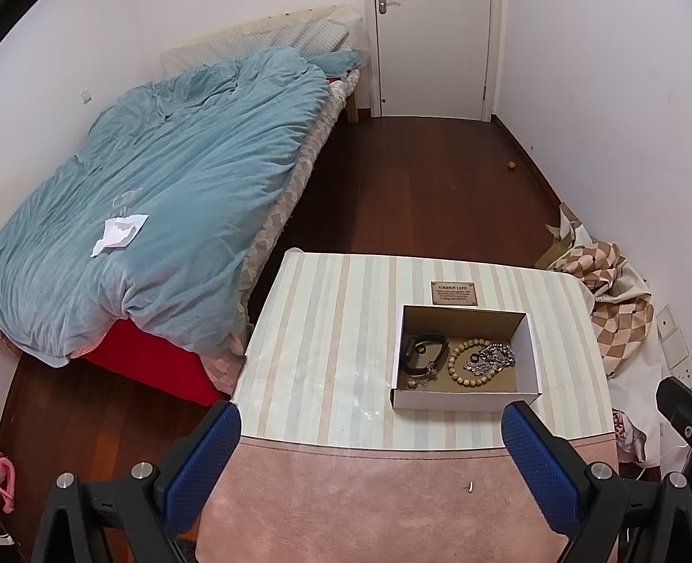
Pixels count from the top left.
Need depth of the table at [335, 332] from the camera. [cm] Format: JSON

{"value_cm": 47.5}

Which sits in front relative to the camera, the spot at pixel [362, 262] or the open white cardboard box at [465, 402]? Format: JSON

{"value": "open white cardboard box at [465, 402]"}

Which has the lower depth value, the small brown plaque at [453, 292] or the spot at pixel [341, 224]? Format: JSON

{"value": "small brown plaque at [453, 292]"}

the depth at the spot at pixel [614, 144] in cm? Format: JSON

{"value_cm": 76.0}

